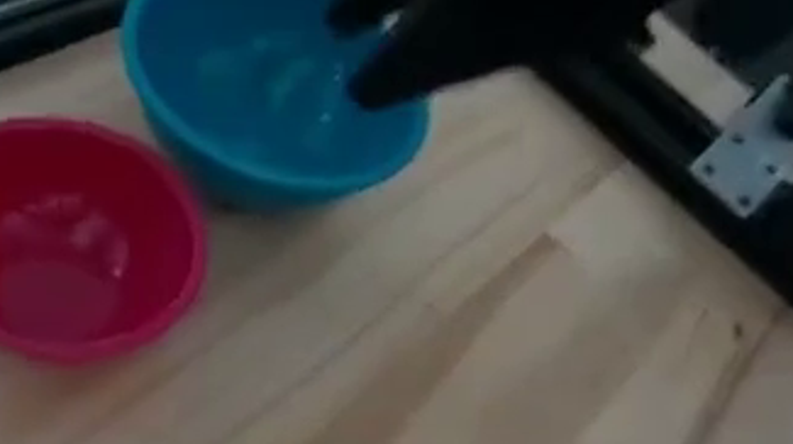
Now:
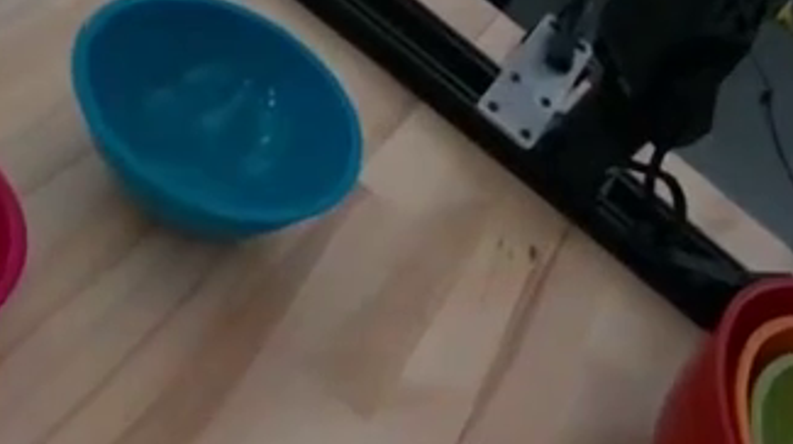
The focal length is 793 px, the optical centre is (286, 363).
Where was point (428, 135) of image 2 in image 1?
[630, 194]
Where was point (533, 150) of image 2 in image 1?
[749, 219]
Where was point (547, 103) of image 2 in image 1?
[772, 170]
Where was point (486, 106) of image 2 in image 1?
[701, 168]
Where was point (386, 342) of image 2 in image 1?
[563, 408]
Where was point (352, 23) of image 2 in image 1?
[559, 71]
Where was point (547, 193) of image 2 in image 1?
[762, 267]
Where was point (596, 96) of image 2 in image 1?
out of view
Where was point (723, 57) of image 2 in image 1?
out of view
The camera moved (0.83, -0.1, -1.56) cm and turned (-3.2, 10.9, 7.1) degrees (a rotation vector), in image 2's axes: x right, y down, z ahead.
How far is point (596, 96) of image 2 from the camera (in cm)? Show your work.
Same point in image 1: out of view, so can't triangulate
Depth by eye ~ 53.8 cm
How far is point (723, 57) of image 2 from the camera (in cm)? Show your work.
Same point in image 1: out of view, so can't triangulate
Depth by eye ~ 46.9 cm
